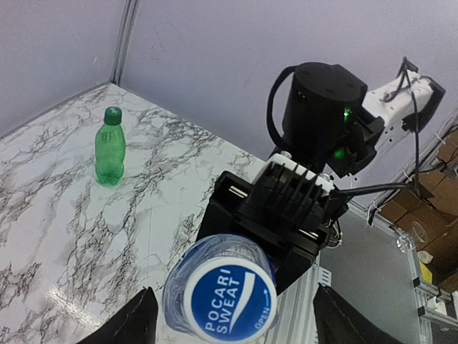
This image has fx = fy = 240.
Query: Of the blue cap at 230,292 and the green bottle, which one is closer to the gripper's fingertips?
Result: The blue cap
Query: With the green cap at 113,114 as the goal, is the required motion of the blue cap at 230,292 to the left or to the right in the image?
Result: Left
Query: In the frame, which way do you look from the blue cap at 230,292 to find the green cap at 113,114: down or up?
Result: Up
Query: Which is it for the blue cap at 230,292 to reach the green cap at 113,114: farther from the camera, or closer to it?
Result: Farther
